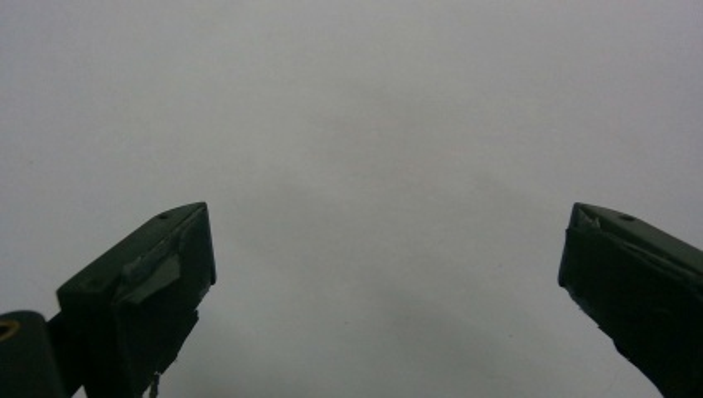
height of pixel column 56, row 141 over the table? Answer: 0mm
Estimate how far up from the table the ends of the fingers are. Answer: 58mm
